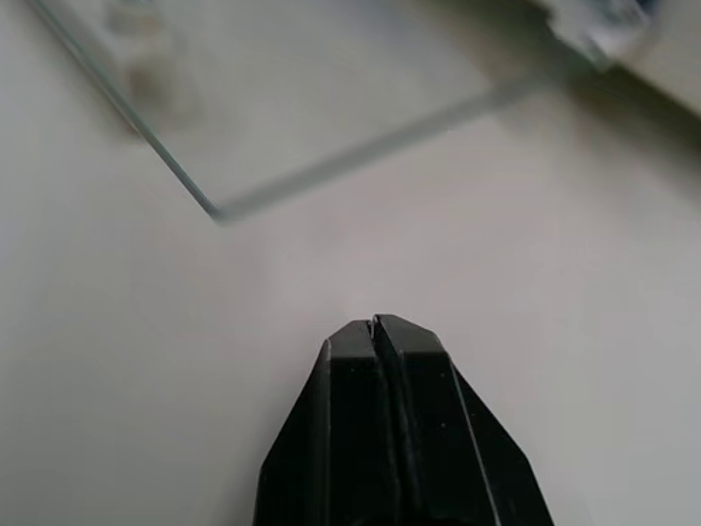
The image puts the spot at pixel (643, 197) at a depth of 17.1cm.
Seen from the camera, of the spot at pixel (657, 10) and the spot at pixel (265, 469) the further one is the spot at pixel (657, 10).
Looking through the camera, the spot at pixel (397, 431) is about 6.5cm away.
